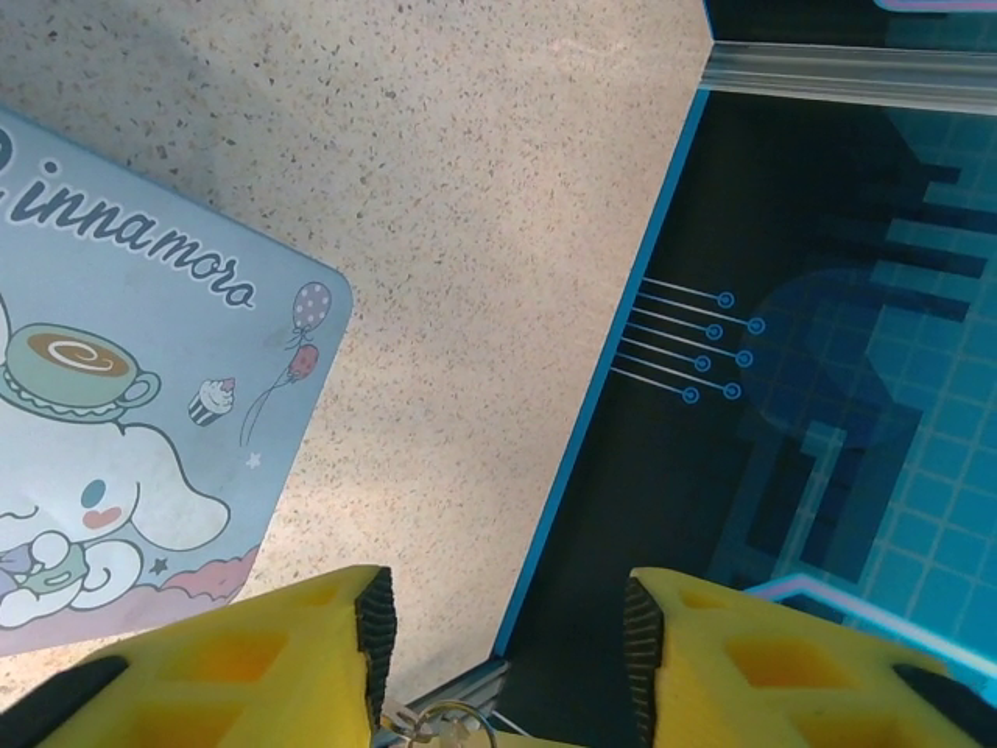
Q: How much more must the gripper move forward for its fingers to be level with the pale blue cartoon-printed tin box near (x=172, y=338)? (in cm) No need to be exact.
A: 8
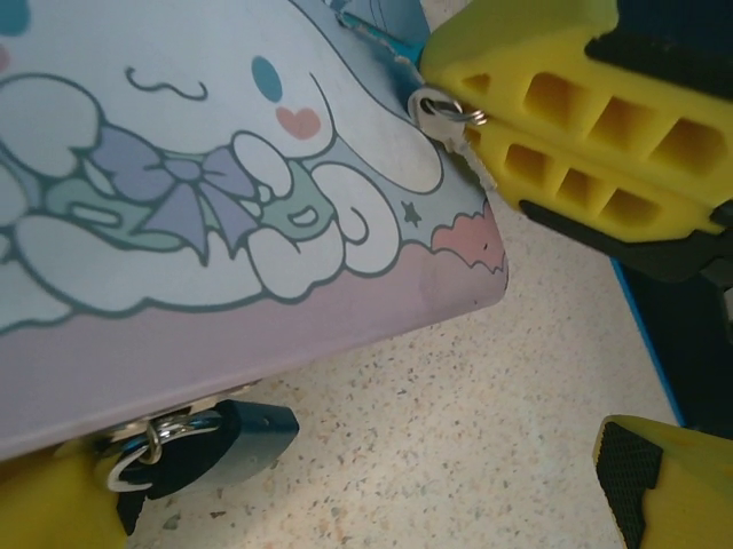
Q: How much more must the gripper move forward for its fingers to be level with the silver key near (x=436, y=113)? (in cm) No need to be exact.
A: 3
